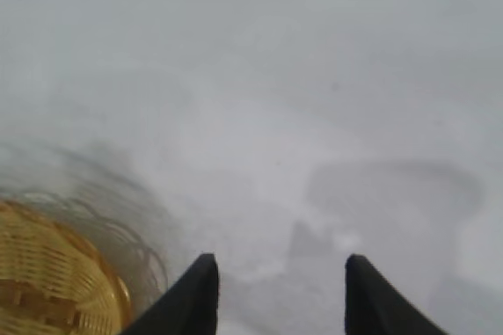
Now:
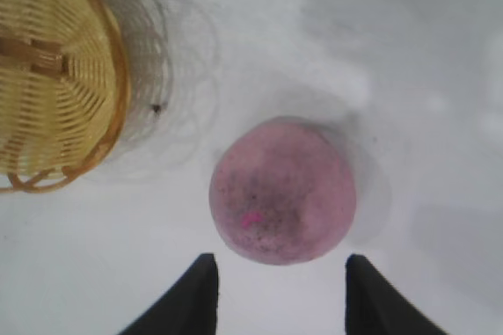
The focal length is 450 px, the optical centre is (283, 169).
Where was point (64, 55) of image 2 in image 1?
[77, 311]
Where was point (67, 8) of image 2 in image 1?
[87, 273]
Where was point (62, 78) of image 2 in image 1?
[72, 331]
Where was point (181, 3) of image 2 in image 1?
[181, 263]
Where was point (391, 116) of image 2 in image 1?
out of view
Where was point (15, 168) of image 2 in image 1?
out of view
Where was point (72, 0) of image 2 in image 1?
[92, 268]
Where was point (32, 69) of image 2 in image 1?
[46, 322]
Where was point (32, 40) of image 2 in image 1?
[51, 297]
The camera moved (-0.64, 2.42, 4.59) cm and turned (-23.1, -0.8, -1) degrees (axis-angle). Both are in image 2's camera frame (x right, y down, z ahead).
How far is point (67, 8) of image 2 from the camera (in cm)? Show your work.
In image 1: (87, 273)
Lens distortion: small
With the camera's turn undone = (87, 273) rotated by (23.1, 0.8, 1) degrees = (96, 86)
Parallax in y = 86 - 8 = 78 px
Pixels from centre = 86 - 169 = -83 px
Depth = (focal length * move down - pixels from centre * move ahead) / parallax = (450 * 2.42 - (-83) * 4.59) / 78 = (1089 - (-380.97)) / 78 = 1469.97 / 78 = 18.8 cm
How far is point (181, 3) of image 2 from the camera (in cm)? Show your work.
In image 1: (181, 263)
Lens distortion: small
With the camera's turn undone = (181, 263) rotated by (23.1, 0.8, 1) degrees = (188, 77)
Parallax in y = 77 - 3 = 74 px
Pixels from centre = 77 - 169 = -92 px
Depth = (focal length * move down - pixels from centre * move ahead) / parallax = (450 * 2.42 - (-92) * 4.59) / 74 = (1089 - (-422.28)) / 74 = 1511.28 / 74 = 20.4 cm
